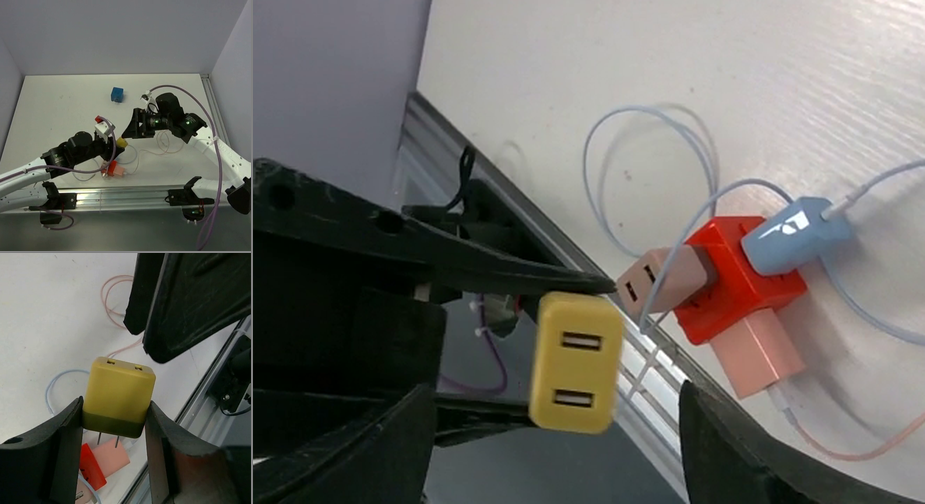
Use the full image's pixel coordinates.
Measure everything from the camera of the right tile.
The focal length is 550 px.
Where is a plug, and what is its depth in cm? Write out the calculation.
Position in the image: (574, 363)
Opposite edges: (533, 358), (618, 368)
Apparent span = √((618 - 533)² + (368 - 358)²) = 86 px
Physical span ≈ 2.8 cm
Distance from the camera = focal length × physical span / apparent span = 550 × 2.8 / 86 = 17.9 cm
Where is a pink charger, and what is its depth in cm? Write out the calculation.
Position in the image: (759, 363)
Opposite edges: (724, 369), (788, 336)
Apparent span = √((788 - 724)² + (369 - 336)²) = 72 px
Physical span ≈ 4.3 cm
Distance from the camera = focal length × physical span / apparent span = 550 × 4.3 / 72 = 32.8 cm
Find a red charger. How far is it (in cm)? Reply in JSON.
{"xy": [731, 280], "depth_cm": 31.7}
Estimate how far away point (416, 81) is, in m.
0.696
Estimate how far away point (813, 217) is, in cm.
29.3
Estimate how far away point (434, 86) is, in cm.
66.1
